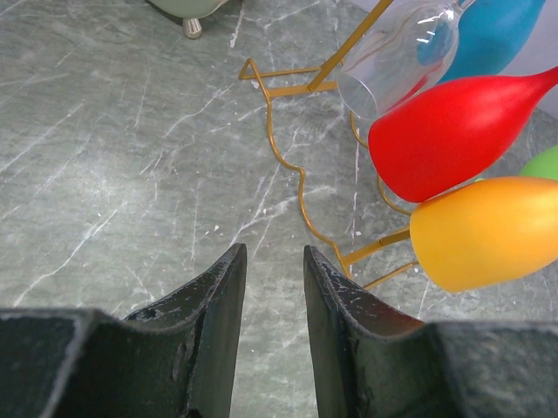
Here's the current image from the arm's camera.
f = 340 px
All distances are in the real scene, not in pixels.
straight-line distance the point at <536, 112> to the point at <330, 144> = 63.1 centimeters
the point at <330, 144> range from camera = 51.1 centimeters
dist the point at <516, 274> to the point at <284, 336> = 24.9 centimeters
the point at <284, 336> camera depth = 39.8 centimeters
the point at <360, 355> distance from lens = 6.0 centimeters
the point at <516, 274> distance from viewpoint = 23.7 centimeters
the point at <536, 112> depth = 80.7 centimeters
